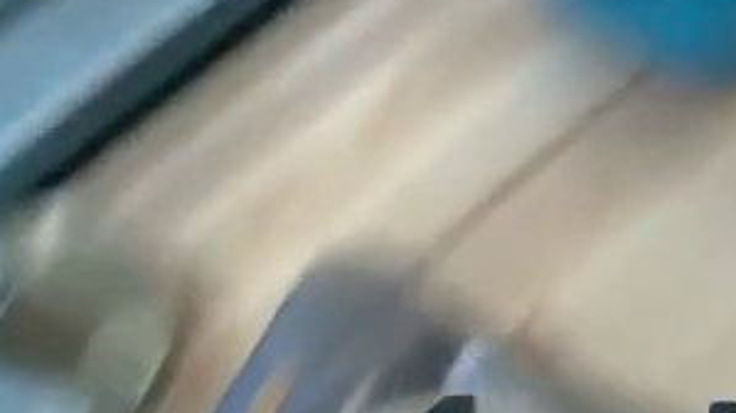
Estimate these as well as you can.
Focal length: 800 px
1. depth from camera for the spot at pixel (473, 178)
I'd say 34.2 centimeters.
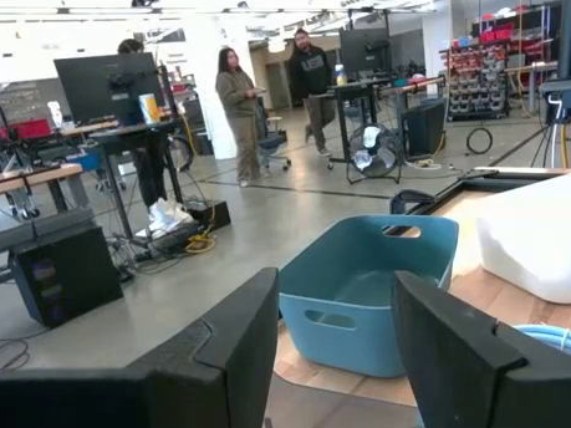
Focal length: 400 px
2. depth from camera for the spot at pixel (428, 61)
I'd say 512.2 centimeters.
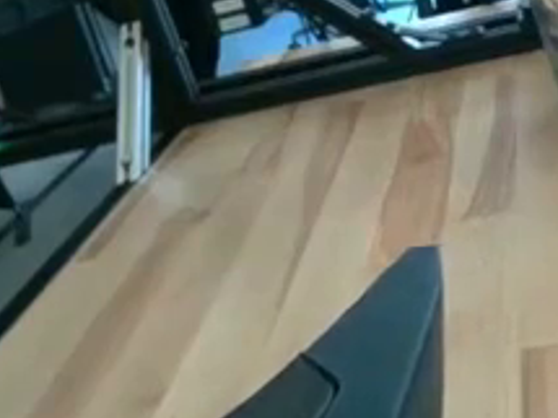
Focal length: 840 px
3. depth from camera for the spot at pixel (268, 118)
I'd say 78.4 centimeters.
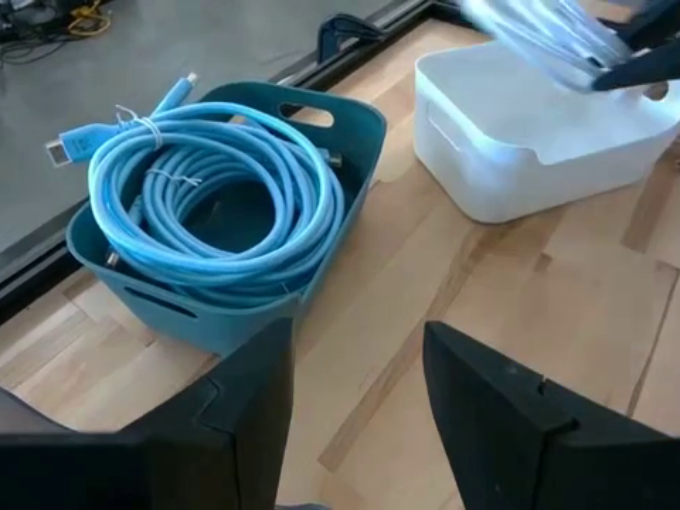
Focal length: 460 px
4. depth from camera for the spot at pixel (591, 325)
I'd say 31.4 centimeters.
